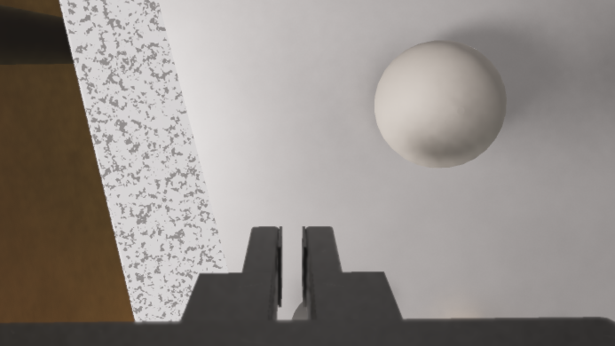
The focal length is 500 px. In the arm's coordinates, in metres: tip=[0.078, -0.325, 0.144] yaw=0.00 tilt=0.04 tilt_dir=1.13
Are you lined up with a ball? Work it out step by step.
Ball: at (440, 104)
Where the gripper would land: (288, 173)
Gap right in the image ~ 0.069 m
Gap up in the image ~ 0.047 m
Image right, in the arm's axes = (cos(yaw), sin(yaw)) = (cos(0.00), sin(0.00)) = (1.000, 0.000)
Image up, in the arm's axes = (-sin(yaw), cos(yaw)) = (0.000, 1.000)
Move = gap right * image right + gap up * image up = 0.069 * (1.000, 0.000) + 0.047 * (0.000, 1.000) = (0.069, 0.047) m
Target = tip + move = (0.078, -0.325) + (0.069, 0.047) = (0.147, -0.278) m
Length of the move = sqrt(0.069**2 + 0.047**2) = 0.083 m
Lined up (within 0.02 m)? 0.083 >= 0.02, so no
